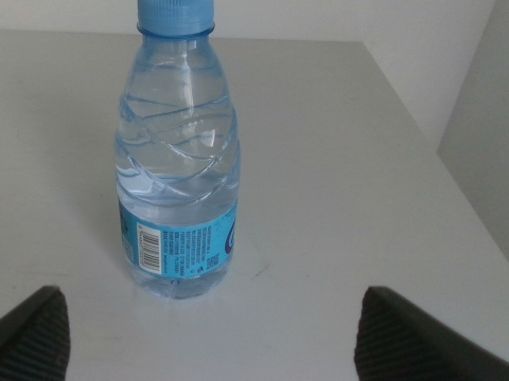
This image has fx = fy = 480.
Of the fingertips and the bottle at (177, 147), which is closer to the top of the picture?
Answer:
The bottle at (177, 147) is closer to the top edge than the fingertips.
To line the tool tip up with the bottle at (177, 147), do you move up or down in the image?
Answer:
Go up.
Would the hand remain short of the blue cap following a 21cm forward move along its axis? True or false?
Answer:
false
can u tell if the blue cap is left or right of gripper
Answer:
Hmm, left.
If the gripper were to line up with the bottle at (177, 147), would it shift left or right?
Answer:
Left, I think.
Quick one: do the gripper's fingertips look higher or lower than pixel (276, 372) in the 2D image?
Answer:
The gripper's fingertips are higher in the 2D image.
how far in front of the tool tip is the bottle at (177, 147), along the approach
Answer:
I'd say 11.1cm.
